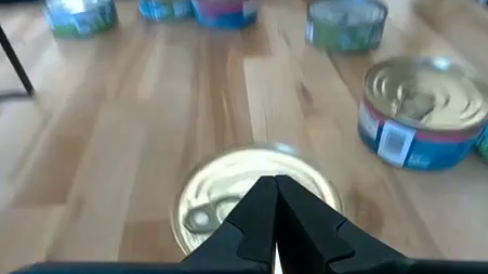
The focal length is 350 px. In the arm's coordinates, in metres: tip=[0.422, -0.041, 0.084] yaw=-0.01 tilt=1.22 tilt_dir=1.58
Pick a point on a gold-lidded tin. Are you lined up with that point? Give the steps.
Gold-lidded tin: at (220, 182)
Where the gripper would land if lowered straight down: below the picture
Offset right in the picture ~ -0.028 m
Offset up in the picture ~ 0.057 m
Picture right, in the arm's axes = (cos(yaw), sin(yaw)) = (cos(-0.01), sin(-0.01)) = (1.000, -0.010)
Picture up, in the arm's axes = (-sin(yaw), cos(yaw)) = (0.010, 1.000)
Move = offset right * picture right + offset up * picture up = -0.028 * (1.000, -0.010) + 0.057 * (0.010, 1.000) = (-0.027, 0.057) m
New position = tip + move = (0.422, -0.041) + (-0.027, 0.057) = (0.395, 0.016) m
Distance to move = sqrt((-0.027)**2 + 0.057**2) = 0.063 m
Lined up (within 0.02 m)? 0.063 >= 0.02, so no
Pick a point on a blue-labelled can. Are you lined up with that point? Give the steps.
Blue-labelled can: at (427, 102)
Where the gripper would land if lowered straight down: below the picture
Offset right in the picture ~ 0.110 m
Offset up in the picture ~ 0.122 m
Picture right, in the arm's axes = (cos(yaw), sin(yaw)) = (cos(-0.01), sin(-0.01)) = (1.000, -0.010)
Picture up, in the arm's axes = (-sin(yaw), cos(yaw)) = (0.010, 1.000)
Move = offset right * picture right + offset up * picture up = 0.110 * (1.000, -0.010) + 0.122 * (0.010, 1.000) = (0.111, 0.121) m
New position = tip + move = (0.422, -0.041) + (0.111, 0.121) = (0.533, 0.080) m
Distance to move = sqrt(0.111**2 + 0.121**2) = 0.164 m
Lined up (within 0.02 m)? 0.164 >= 0.02, so no
